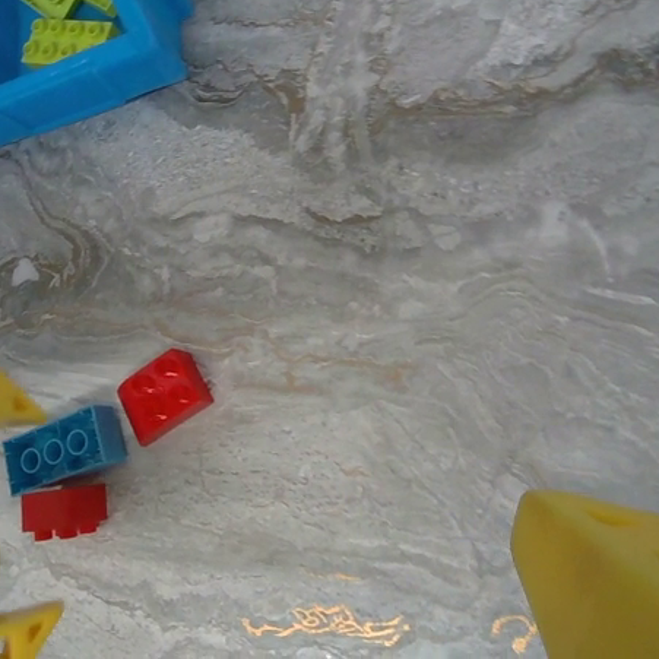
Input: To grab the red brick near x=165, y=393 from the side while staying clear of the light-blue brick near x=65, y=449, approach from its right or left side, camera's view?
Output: right
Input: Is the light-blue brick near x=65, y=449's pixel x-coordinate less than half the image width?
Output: yes
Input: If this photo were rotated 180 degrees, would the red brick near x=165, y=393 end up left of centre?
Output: no
